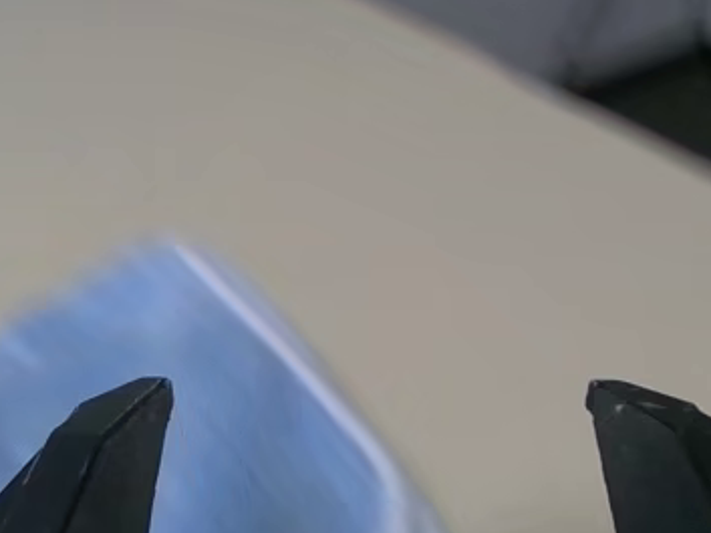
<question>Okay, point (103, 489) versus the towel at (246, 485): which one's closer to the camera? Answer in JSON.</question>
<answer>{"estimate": "point (103, 489)"}</answer>
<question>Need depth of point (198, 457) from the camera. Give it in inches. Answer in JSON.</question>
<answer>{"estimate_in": 10.7}</answer>
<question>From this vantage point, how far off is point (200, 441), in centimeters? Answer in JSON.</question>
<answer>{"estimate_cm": 27.9}</answer>
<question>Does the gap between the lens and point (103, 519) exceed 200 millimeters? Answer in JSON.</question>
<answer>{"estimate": false}</answer>
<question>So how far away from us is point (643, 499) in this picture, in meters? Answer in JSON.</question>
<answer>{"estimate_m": 0.105}</answer>
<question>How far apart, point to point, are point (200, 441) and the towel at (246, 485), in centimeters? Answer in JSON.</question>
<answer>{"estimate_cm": 2.8}</answer>
